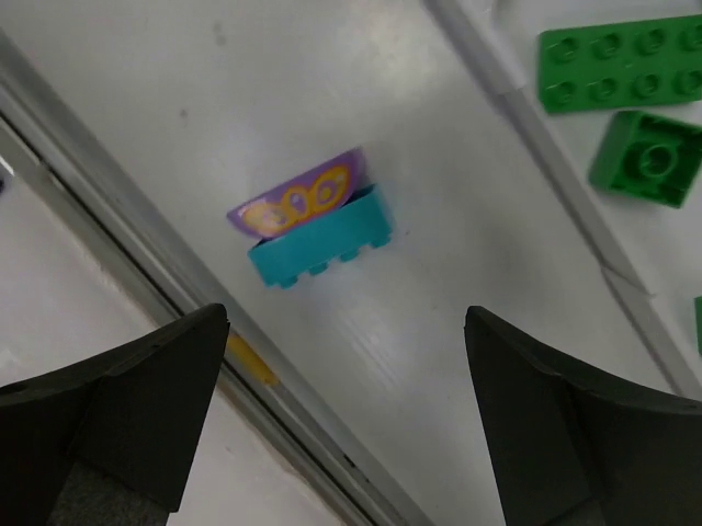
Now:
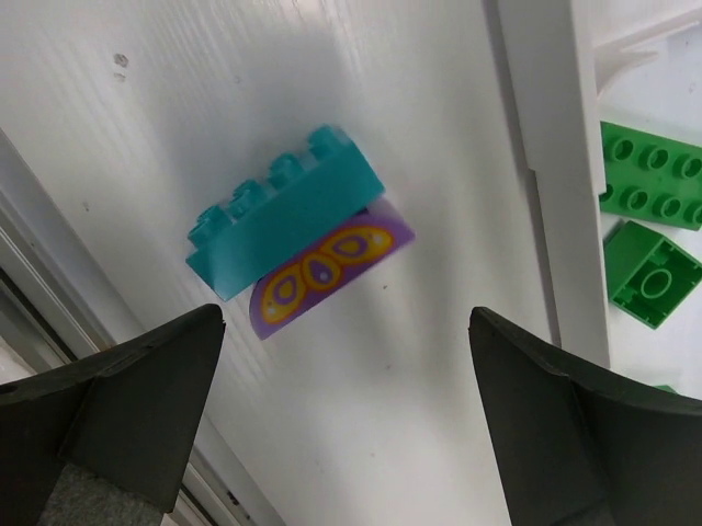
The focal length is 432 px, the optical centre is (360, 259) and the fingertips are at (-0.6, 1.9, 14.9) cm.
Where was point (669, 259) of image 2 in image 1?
[661, 132]
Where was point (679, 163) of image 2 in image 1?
[639, 41]
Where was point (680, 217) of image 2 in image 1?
[669, 91]
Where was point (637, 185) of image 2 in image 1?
[603, 75]
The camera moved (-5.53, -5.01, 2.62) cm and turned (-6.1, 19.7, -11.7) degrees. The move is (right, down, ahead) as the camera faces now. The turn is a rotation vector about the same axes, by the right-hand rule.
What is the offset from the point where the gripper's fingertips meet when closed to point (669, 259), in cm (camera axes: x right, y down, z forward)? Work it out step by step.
Same point in image 1: (661, 132)
Lens distortion: small
With the camera's turn undone = (661, 132) rotated by (6.1, -19.7, 11.7) degrees = (503, 147)
Disparity in x = 503 - 669 = -166 px
Pixels from centre = 503 - 360 = 143 px
Depth = (focal length * move right - pixels from centre * move ahead) / disparity = (432 * (-5.53) - 143 * 2.62) / (-166) = (-2388.96 - 374.66) / (-166) = -2763.62 / (-166) = 16.6 cm
Right of the camera = (x - centre x) * depth / focal length = (669 - 360) * 16.6 / 432 = 11.9 cm
Down from the camera = (y - centre y) * depth / focal length = (259 - 259) * 16.6 / 432 = 0.0 cm
From the fingertips = (right, down, depth) - fingertips = (11.9, 0.0, 16.6) - (-0.6, 1.9, 14.9) = (12.5, -1.9, 1.7) cm
Between the fingers? no
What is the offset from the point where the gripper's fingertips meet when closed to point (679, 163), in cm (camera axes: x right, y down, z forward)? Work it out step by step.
Same point in image 1: (639, 41)
Lens distortion: small
With the camera's turn undone = (639, 41) rotated by (6.1, -19.7, 11.7) degrees = (506, 62)
Disparity in x = 506 - 679 = -173 px
Pixels from centre = 506 - 360 = 146 px
Depth = (focal length * move right - pixels from centre * move ahead) / disparity = (432 * (-5.53) - 146 * 2.62) / (-173) = (-2388.96 - 382.52) / (-173) = -2771.48 / (-173) = 16.0 cm
Right of the camera ~ 12.0 cm
Down from the camera ~ -3.6 cm
From the fingertips = (right, down, depth) - fingertips = (12.0, -3.6, 16.0) - (-0.6, 1.9, 14.9) = (12.6, -5.5, 1.1) cm
Between the fingers? no
